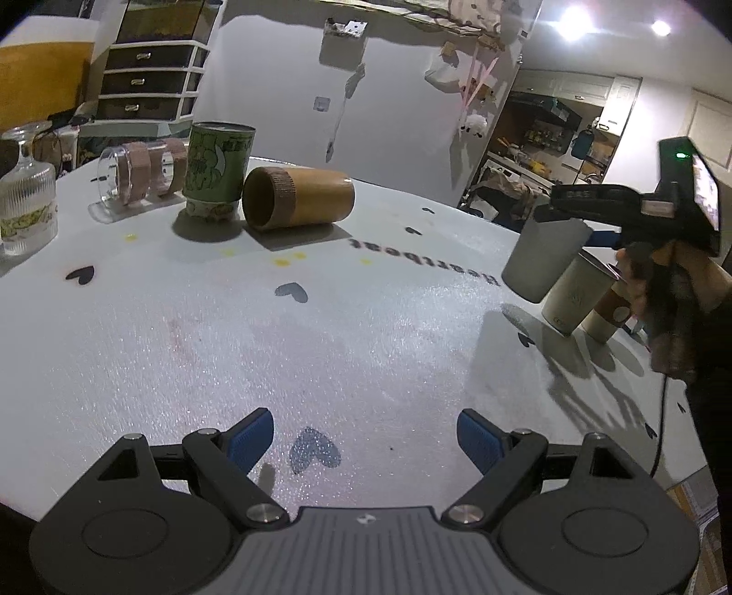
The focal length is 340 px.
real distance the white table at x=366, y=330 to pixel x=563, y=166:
3.226 m.
